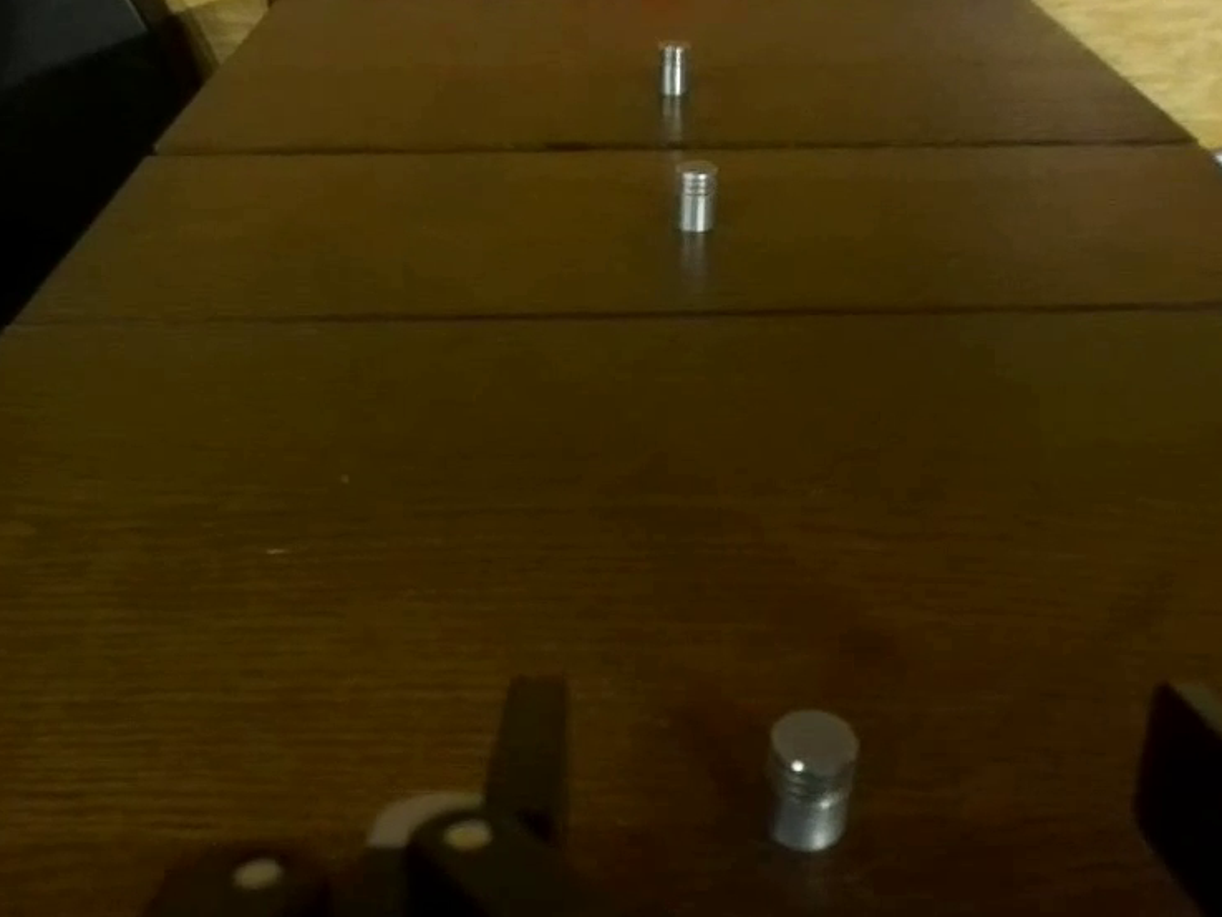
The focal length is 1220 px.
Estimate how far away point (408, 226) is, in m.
0.349
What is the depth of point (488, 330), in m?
0.299
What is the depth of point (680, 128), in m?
0.417
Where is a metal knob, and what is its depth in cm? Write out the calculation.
Pixel: (808, 783)
Edges: (814, 710), (814, 853)
Span in the image = 853 - 710 = 143 px
Physical span ≈ 2.0 cm
Distance = focal length × physical span / span in the image = 1220 × 2.0 / 143 = 17.1 cm
